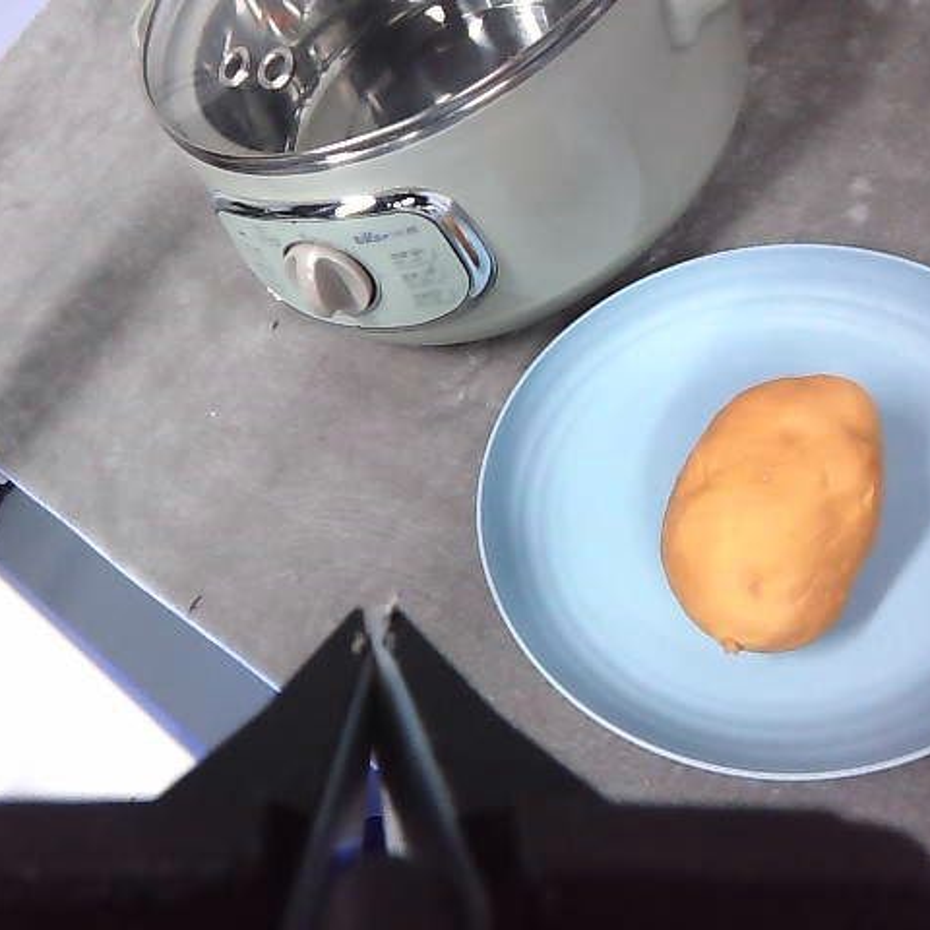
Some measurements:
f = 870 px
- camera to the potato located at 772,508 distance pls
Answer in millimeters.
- It's 265 mm away.
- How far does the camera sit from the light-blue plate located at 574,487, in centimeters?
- The light-blue plate located at 574,487 sits about 35 cm away.
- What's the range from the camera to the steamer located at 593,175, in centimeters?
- That's 32 cm.
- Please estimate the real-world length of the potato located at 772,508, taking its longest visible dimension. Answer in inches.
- Best guess, 4 in.
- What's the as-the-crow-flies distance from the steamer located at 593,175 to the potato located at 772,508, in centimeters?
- roughly 14 cm
